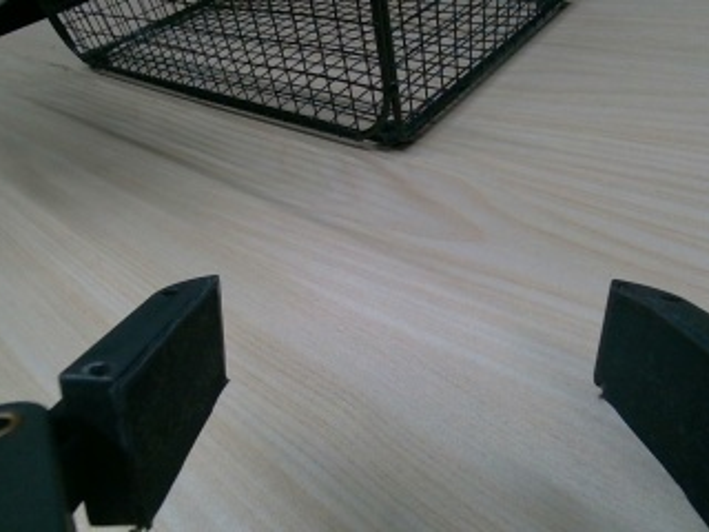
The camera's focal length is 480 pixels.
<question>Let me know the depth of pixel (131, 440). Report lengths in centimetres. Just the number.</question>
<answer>6.1</answer>
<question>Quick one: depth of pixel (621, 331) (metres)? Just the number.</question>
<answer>0.091</answer>
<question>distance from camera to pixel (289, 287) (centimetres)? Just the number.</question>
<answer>18.1</answer>
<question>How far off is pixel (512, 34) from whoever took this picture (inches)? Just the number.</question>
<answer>11.0</answer>
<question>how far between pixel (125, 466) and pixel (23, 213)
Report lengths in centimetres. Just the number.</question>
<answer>24.7</answer>
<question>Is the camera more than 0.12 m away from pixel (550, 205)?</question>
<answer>Yes</answer>
